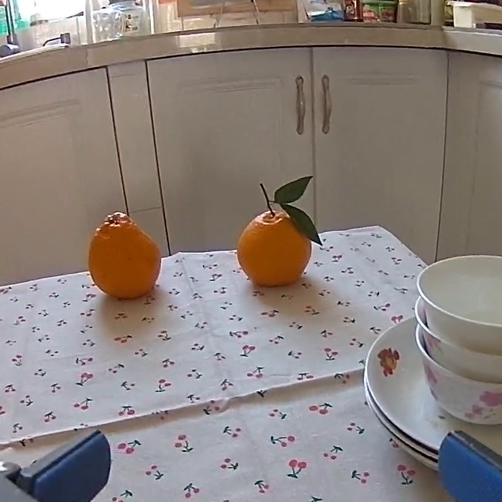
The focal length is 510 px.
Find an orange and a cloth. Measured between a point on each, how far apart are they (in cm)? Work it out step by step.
Orange: at (123, 255), depth ≈ 52.4 cm
Cloth: at (252, 458), depth ≈ 35.4 cm
Gap across the image ≈ 22.1 cm
Depth gap = 52.4 - 35.4 = 17.0 cm
Distance = √(gap across the image² + depth gap²) = √(22.1² + 17.0²) = 27.9 cm
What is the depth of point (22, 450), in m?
0.358
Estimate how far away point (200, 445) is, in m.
0.367
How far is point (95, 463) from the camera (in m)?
0.130
